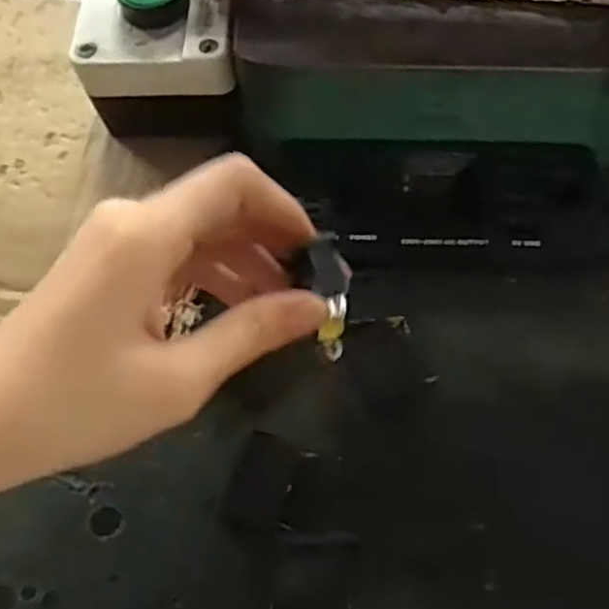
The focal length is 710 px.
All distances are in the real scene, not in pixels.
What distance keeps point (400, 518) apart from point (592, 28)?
0.691ft

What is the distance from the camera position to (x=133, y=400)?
0.673 ft

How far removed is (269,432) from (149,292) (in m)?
0.10

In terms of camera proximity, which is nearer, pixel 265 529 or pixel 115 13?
pixel 265 529

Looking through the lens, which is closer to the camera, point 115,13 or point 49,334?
point 49,334

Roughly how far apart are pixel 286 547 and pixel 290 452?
35 millimetres

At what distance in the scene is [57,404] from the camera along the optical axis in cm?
20.3

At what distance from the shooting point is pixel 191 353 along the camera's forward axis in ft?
0.69

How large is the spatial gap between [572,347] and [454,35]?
14.0cm

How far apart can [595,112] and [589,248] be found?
0.06 meters

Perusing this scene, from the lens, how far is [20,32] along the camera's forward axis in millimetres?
371

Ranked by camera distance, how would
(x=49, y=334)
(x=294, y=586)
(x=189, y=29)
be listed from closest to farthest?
(x=49, y=334)
(x=294, y=586)
(x=189, y=29)

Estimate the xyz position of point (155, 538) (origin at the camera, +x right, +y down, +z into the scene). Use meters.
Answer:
(-0.055, 0.088, 0.276)

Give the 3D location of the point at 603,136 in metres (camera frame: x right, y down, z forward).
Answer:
(0.133, -0.075, 0.305)

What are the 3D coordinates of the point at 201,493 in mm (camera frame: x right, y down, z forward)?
(-39, 72, 280)

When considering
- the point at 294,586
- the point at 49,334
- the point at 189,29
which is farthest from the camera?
the point at 189,29

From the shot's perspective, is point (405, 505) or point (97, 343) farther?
point (405, 505)

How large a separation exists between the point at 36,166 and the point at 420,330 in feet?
0.64

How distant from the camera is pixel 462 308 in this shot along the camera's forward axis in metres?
0.30

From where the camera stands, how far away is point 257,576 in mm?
264

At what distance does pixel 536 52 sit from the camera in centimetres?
28.2

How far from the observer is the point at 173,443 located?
0.953 ft

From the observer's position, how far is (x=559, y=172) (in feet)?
1.02
